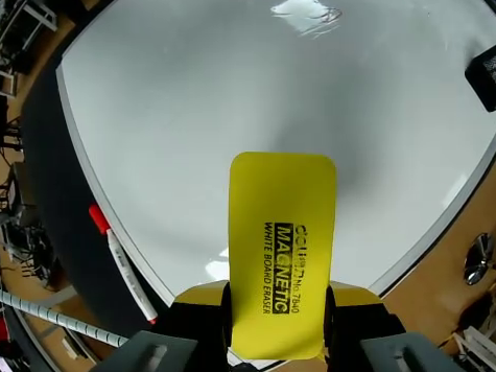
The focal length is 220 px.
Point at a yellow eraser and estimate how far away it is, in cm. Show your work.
Location: (280, 191)
Edges: (230, 256), (330, 256)
Span in the image = 330 - 230 = 100 px
Physical span: about 4.3 cm
Depth = focal length * physical span / span in the image = 220 * 4.3 / 100 = 9.5 cm
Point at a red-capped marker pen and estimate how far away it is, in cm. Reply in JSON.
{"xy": [132, 282], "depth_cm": 19.4}
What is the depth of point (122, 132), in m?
0.196
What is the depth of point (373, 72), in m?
0.196
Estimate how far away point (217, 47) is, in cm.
19.5
